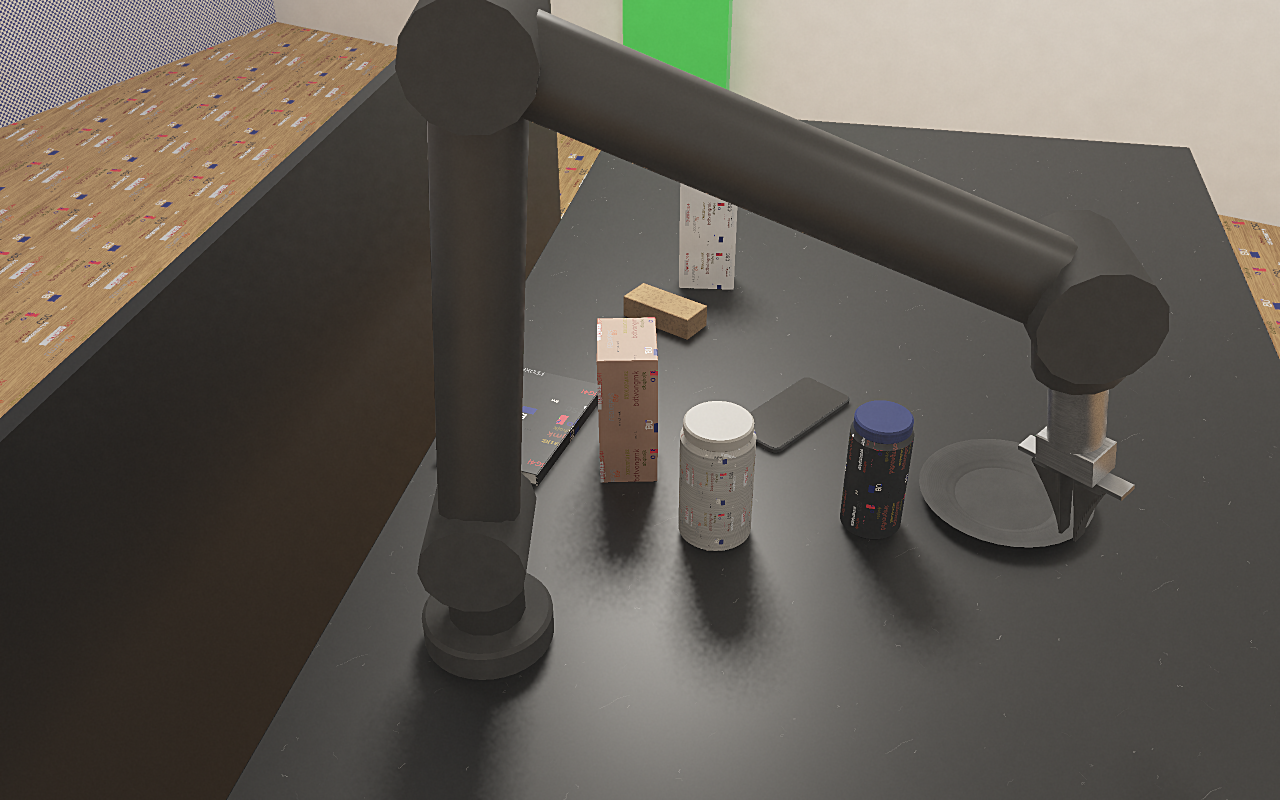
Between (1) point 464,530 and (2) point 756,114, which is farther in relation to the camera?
(1) point 464,530

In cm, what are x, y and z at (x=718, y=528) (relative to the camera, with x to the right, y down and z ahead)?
(8.2, 13.5, 125.0)

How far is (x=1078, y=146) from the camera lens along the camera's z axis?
2.154 m

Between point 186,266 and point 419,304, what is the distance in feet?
2.044

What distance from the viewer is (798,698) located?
3.640ft

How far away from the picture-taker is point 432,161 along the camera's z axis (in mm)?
870

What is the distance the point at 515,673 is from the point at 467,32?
2.002 ft

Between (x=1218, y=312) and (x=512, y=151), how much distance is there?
121.9 centimetres

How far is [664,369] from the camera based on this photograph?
1.565 m

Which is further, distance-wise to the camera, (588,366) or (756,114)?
(588,366)

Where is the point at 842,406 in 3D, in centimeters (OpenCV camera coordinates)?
(25.3, 0.8, 148.5)

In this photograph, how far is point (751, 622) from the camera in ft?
3.903

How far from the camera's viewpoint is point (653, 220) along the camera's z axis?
6.301 feet

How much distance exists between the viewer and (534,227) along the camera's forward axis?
2.311 m

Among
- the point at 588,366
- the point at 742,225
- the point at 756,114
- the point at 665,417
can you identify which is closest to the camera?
the point at 756,114

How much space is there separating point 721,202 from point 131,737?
3.258 ft

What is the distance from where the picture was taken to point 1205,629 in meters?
1.178
